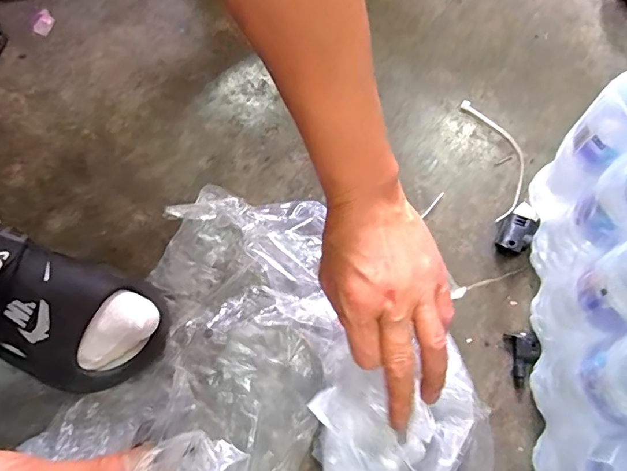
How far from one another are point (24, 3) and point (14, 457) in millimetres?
583

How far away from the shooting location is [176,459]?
27.5 centimetres

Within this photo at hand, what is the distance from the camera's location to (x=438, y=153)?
1.630 ft

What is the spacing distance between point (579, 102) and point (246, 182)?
38.2 centimetres

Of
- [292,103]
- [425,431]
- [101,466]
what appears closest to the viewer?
[101,466]

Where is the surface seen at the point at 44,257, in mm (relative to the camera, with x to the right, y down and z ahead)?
(-238, 20, 402)

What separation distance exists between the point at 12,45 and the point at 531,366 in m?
0.692

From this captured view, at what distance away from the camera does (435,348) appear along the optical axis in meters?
0.314

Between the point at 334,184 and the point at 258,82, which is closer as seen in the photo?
the point at 334,184

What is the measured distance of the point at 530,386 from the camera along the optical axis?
1.359 ft

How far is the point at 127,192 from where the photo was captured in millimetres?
502

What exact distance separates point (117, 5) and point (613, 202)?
586mm

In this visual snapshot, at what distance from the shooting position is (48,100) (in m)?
0.543

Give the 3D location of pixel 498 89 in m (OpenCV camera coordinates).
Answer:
(0.212, -0.167, 0.523)

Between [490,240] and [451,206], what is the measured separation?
0.052m

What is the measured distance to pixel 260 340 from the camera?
437 mm

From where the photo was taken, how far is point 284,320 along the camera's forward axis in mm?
422

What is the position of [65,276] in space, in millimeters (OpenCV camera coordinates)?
(-221, 37, 404)

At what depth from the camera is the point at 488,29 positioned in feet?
1.809

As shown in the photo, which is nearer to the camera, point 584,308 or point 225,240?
point 584,308

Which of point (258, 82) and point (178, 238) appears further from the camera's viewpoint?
point (258, 82)

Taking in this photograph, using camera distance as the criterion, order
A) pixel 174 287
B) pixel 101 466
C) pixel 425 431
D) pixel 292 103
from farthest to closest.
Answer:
pixel 174 287 → pixel 425 431 → pixel 292 103 → pixel 101 466

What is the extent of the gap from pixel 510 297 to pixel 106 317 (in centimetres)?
38.1
